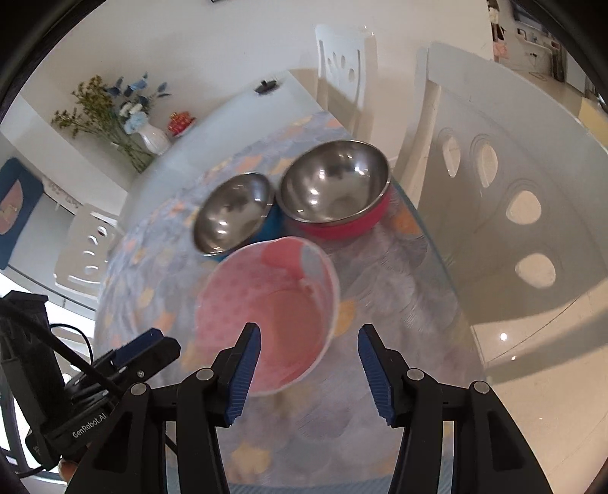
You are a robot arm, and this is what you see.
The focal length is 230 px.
If I'm looking through this camera, how far away is the spot at 440,299? Use cm. Reply in plain English.
The depth of the spot at 440,299 is 19.5cm.
So how far away from us is the spot at 149,286 in this picture? Use cm. Reply in plain English.
Relative to the camera, the spot at 149,286 sits at a depth of 37.4cm.
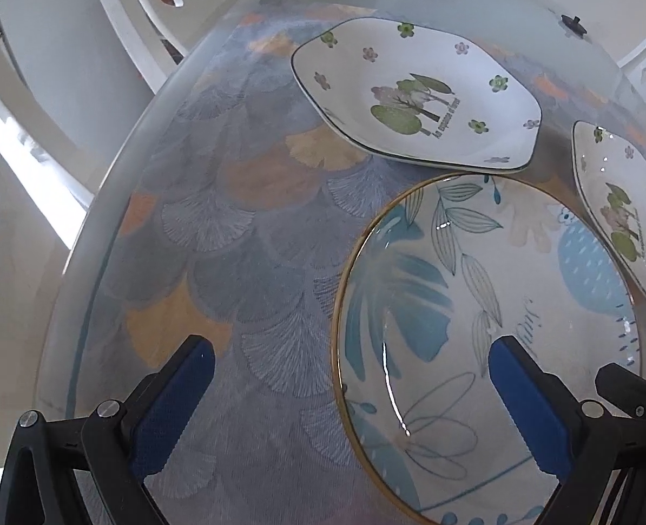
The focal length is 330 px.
If I'm looking through this camera, how far away is the spot at 305,140? Use cm. Reply in plain English.
The depth of the spot at 305,140 is 21.0cm.
So how far away from us is the spot at 410,508 in this picture? Use cm. Reply in plain English.
Relative to the camera, the spot at 410,508 sits at a depth of 10.1cm.
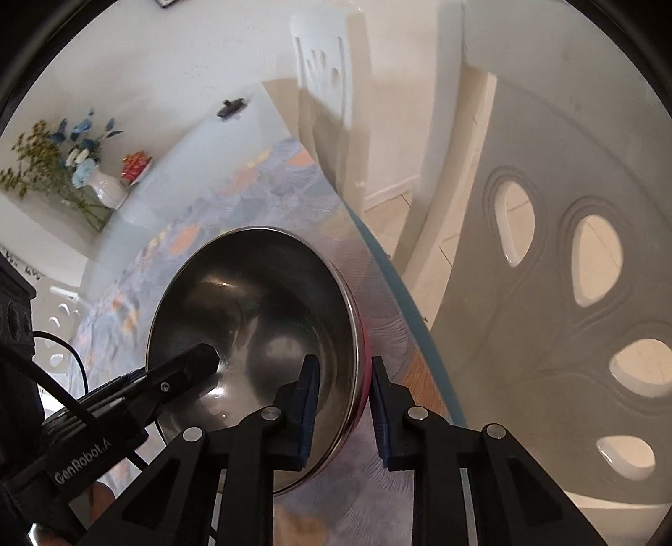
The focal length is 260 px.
If I'm looking through this camera, how far away is the spot at 524,240? Use cm. Reply in plain English.
The depth of the spot at 524,240 is 13.2cm.
So how far away from us is the spot at 326,116 in this picture? Use cm. Reply in plain English.
Relative to the camera, the spot at 326,116 sits at a depth of 39.6cm.
